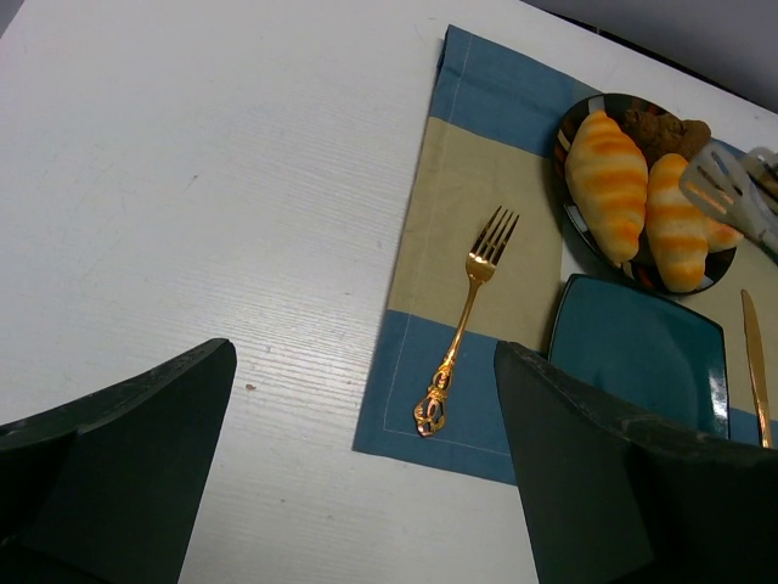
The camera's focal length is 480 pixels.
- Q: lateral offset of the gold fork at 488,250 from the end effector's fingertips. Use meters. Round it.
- right by 0.10 meters
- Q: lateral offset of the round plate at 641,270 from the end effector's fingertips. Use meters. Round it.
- right by 0.25 meters
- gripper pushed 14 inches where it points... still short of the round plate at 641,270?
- no
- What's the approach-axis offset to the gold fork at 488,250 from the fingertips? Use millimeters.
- approximately 216 millimeters
